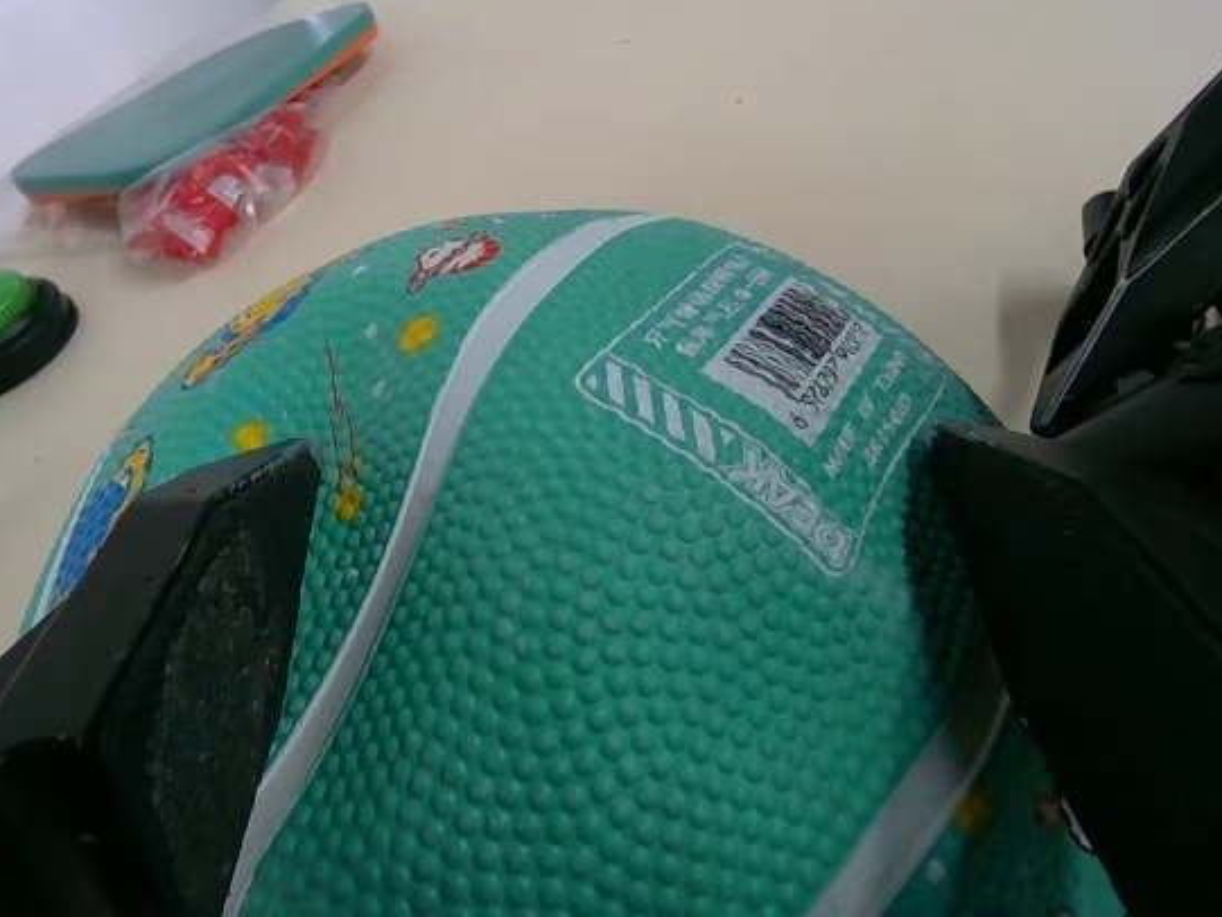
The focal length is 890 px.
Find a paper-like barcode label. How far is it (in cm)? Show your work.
Pixel: (793, 362)
Endpoints: (749, 321), (847, 389)
Size in the image = sqrt((847 - 749)^2 + (389 - 321)^2) = 119 px
Actual size: about 1.4 cm
Depth = focal length * actual size / size in the image = 890 * 1.4 / 119 = 10.5 cm
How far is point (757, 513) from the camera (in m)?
0.089
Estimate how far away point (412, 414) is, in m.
0.101
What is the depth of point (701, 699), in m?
0.079
